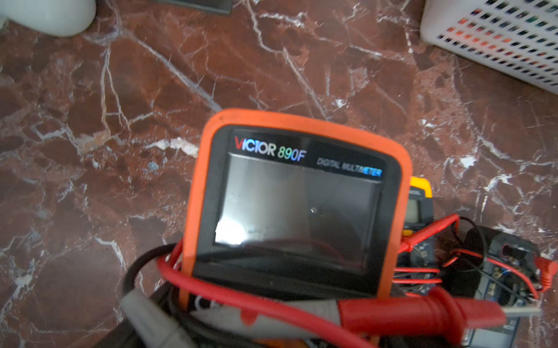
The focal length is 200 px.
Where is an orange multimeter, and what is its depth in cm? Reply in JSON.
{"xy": [266, 180], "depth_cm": 6.8}
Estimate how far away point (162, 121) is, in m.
0.211
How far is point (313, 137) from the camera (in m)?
0.067
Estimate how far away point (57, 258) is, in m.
0.186
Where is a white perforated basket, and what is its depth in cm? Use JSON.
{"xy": [500, 33], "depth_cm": 20.2}
